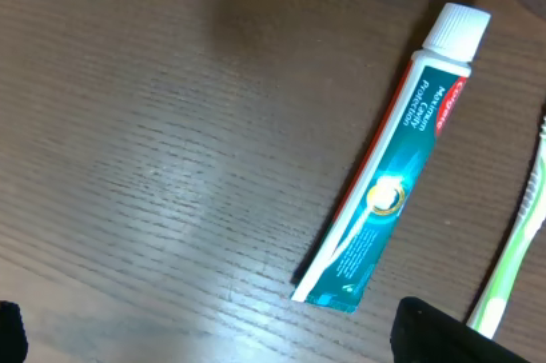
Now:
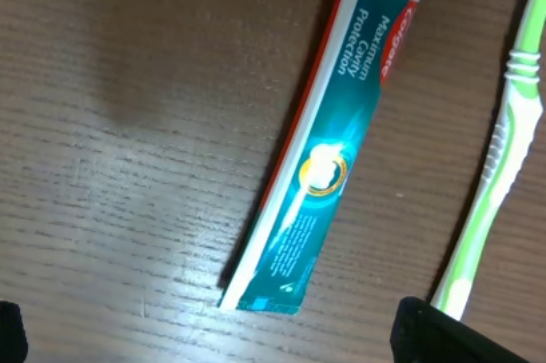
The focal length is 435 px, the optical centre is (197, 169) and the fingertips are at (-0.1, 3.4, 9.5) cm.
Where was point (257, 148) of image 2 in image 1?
[334, 174]
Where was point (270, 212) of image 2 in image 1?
[340, 225]
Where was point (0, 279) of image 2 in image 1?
[122, 257]
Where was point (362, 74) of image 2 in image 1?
[421, 126]
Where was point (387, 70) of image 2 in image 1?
[441, 124]
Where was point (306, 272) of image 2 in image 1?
[365, 277]
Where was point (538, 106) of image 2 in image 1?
out of view
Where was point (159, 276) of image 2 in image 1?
[245, 269]
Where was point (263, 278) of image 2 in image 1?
[330, 277]
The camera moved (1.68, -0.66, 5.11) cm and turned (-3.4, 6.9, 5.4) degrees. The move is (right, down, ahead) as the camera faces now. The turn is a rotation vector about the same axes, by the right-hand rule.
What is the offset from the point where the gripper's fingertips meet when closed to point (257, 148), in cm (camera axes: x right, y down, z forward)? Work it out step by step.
Match in image 1: (334, 174)
Lens distortion: small
With the camera's turn undone = (334, 174) rotated by (3.4, -6.9, -5.4) degrees = (277, 138)
Parallax in x = 277 − 257 = 20 px
Pixels from centre = 277 − 197 = 80 px
Depth = (focal length × move right − pixels from centre × move ahead) ÷ parallax = (435 × 1.68 − 80 × 5.11) ÷ 20 = (730.8 − 408.8) ÷ 20 = 322 ÷ 20 = 16.1 cm
Right of the camera = (x − centre x) × depth ÷ focal length = (257 − 197) × 16.1 ÷ 435 = 2.2 cm
Down from the camera = (y − centre y) × depth ÷ focal length = (148 − 169) × 16.1 ÷ 435 = -0.8 cm
Offset = (right, down, depth) − fingertips = (2.2, -0.8, 16.1) − (-0.1, 3.4, 9.5) = (2.3, -4.2, 6.6) cm
Is that point where the fingertips would close? no
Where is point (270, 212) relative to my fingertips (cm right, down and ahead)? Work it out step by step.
Match in image 1: (340, 225)
Lens distortion: small
With the camera's turn undone = (340, 225) rotated by (3.4, -6.9, -5.4) degrees = (287, 187)
Parallax in y = 187 − 212 = -25 px
Pixels from centre = 187 − 169 = 18 px
Depth = (focal length × move down − pixels from centre × move ahead) ÷ parallax = (435 × (-0.66) − 18 × 5.11) ÷ (-25) = (-287.1 − 91.98) ÷ (-25) = -379.08 ÷ (-25) = 15.2 cm
Right of the camera = (x − centre x) × depth ÷ focal length = (270 − 197) × 15.2 ÷ 435 = 2.6 cm
Down from the camera = (y − centre y) × depth ÷ focal length = (212 − 169) × 15.2 ÷ 435 = 1.5 cm
Offset = (right, down, depth) − fingertips = (2.6, 1.5, 15.2) − (-0.1, 3.4, 9.5) = (2.7, -1.9, 5.7) cm
Is that point where the fingertips would close? no
